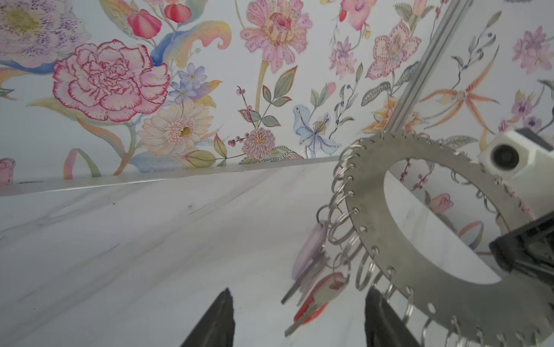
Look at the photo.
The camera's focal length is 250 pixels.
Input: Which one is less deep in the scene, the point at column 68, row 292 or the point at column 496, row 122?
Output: point at column 68, row 292
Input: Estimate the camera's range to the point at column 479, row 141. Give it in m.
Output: 0.629
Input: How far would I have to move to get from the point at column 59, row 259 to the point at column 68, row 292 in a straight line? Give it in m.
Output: 0.050
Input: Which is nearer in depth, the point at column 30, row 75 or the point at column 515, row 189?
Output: point at column 515, row 189
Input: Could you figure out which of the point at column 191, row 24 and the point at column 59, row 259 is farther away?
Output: point at column 191, row 24
